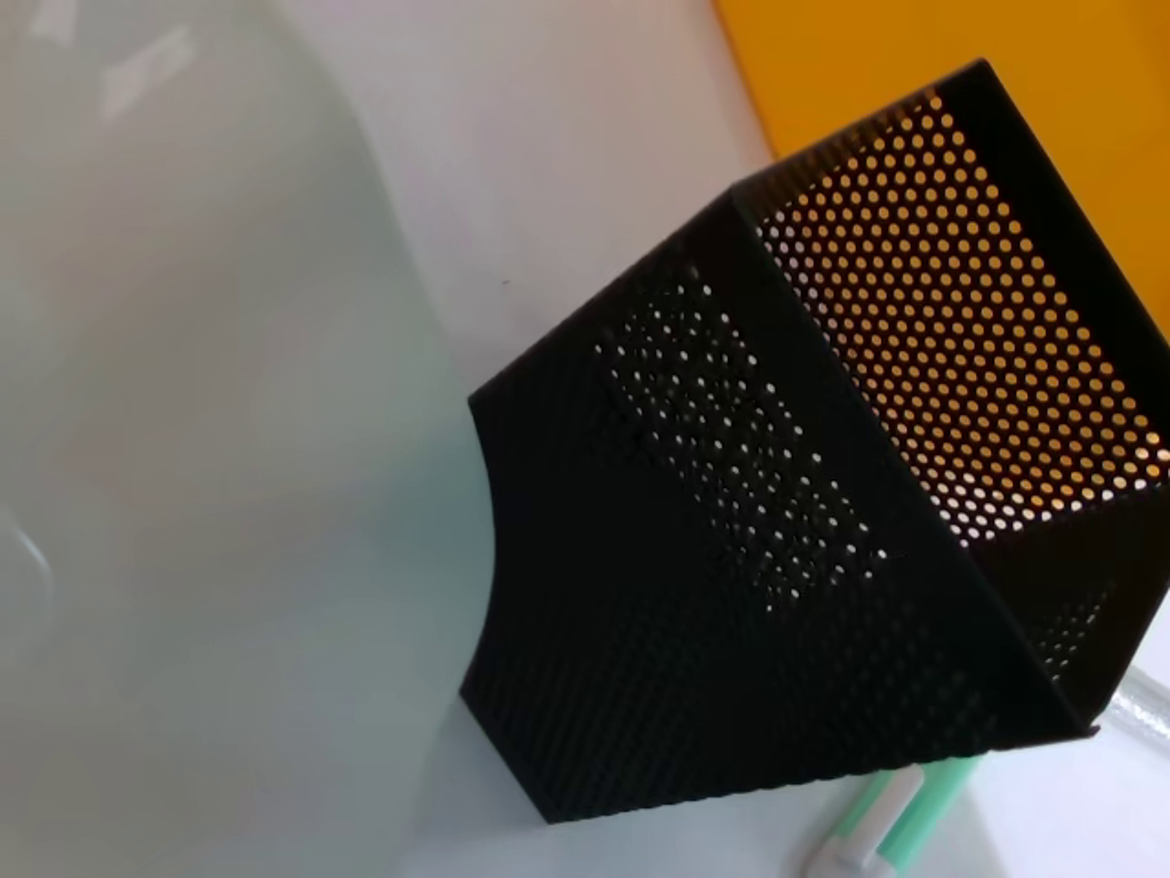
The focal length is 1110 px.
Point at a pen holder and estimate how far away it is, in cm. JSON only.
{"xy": [823, 533], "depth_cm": 13.2}
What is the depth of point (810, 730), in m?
0.147
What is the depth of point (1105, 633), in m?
0.140
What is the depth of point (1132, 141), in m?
0.228
